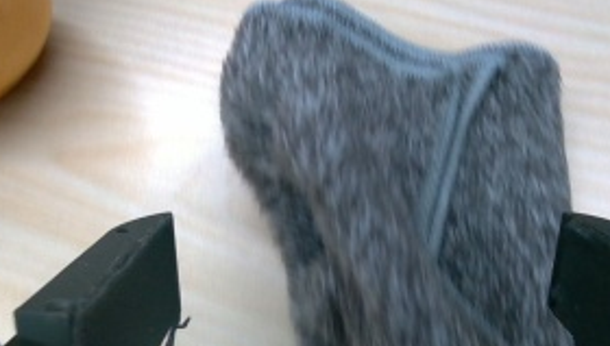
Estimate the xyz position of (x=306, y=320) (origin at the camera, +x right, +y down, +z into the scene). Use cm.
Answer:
(0.0, 4.8, 15.0)

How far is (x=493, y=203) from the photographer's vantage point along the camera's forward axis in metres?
0.151

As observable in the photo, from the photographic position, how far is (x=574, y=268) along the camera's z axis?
8.6 centimetres

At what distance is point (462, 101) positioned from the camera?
167mm

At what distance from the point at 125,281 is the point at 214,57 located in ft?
0.538

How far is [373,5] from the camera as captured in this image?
0.756 feet

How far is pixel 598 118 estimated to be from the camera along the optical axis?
19.1 cm

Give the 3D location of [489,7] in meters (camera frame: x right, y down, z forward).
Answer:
(0.087, -0.078, 0.224)

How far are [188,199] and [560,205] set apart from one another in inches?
5.34

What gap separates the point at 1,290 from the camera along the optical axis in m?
0.178

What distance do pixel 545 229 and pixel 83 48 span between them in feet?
0.704

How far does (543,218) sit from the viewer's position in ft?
0.484

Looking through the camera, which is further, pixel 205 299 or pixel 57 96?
pixel 57 96

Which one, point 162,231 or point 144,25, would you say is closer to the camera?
point 162,231

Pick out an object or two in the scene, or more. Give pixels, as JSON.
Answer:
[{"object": "grey sock", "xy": [408, 229]}]

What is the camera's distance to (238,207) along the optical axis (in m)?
0.186

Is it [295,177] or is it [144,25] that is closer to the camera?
[295,177]

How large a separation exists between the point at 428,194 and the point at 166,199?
0.102 m
